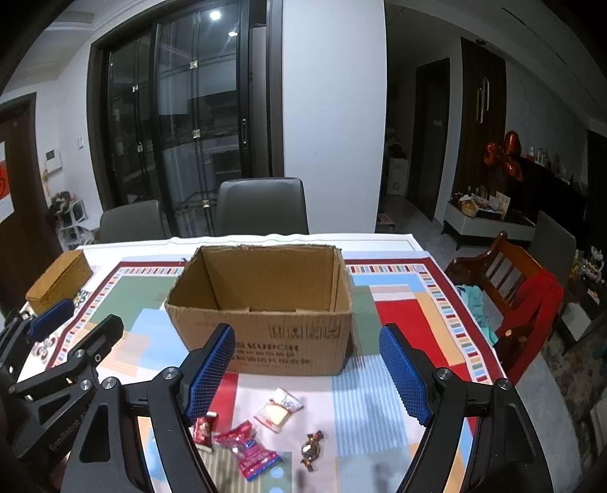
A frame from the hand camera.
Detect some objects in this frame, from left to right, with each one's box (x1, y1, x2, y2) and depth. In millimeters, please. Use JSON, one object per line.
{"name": "dark grey chair", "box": [96, 200, 166, 243], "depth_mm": 761}
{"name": "brown cardboard box", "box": [165, 245, 352, 376], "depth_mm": 435}
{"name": "red wrapped candy", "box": [193, 411, 217, 453], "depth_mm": 234}
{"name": "dark grey chair", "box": [215, 177, 308, 236], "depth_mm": 926}
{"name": "dark wrapped candy", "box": [301, 430, 324, 472], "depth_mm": 219}
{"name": "teal cloth", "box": [456, 285, 498, 346], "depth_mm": 636}
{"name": "red balloon", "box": [483, 142, 503, 168], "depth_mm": 1628}

